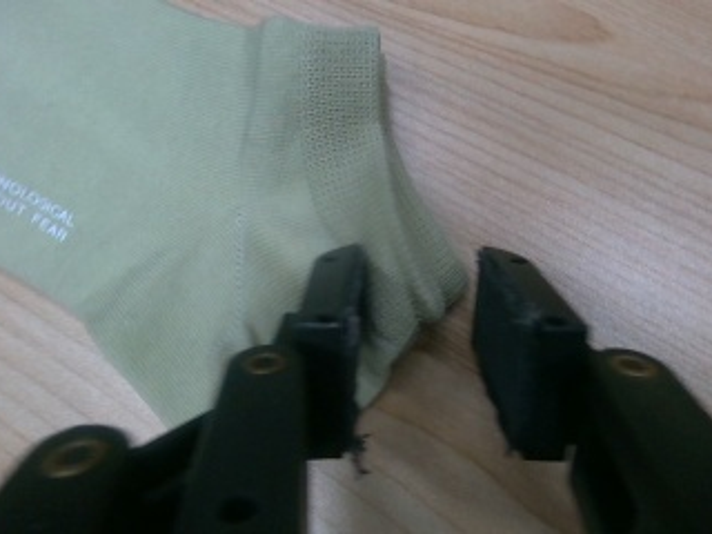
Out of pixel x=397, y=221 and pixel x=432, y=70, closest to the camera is pixel x=397, y=221.
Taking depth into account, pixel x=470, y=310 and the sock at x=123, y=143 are eight centimetres apart.
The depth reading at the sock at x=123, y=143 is eleven centimetres.
